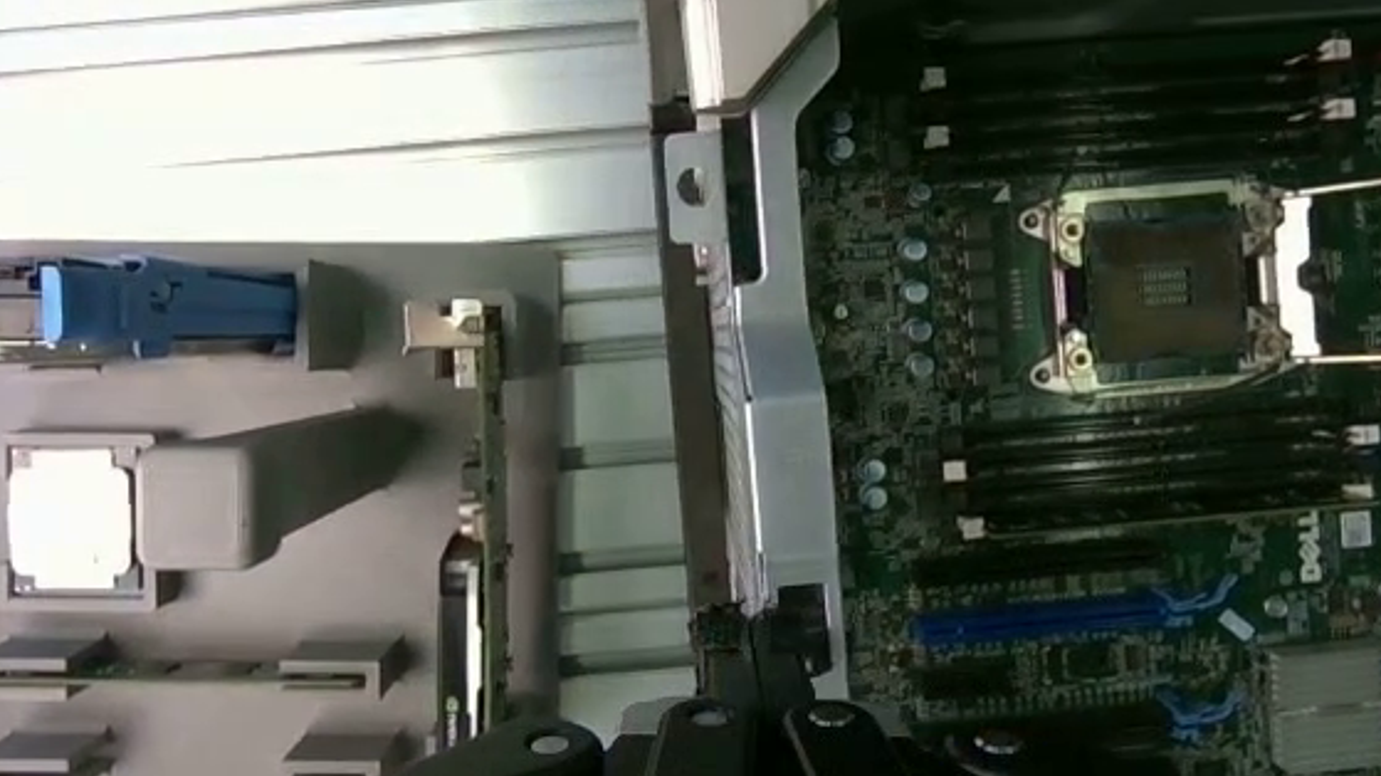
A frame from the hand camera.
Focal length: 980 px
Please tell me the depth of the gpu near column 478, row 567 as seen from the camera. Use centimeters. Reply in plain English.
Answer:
29.3 cm or so.
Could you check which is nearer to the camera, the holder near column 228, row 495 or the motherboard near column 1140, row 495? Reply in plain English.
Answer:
That would be the holder.
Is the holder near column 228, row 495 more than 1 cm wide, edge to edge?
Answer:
Yep.
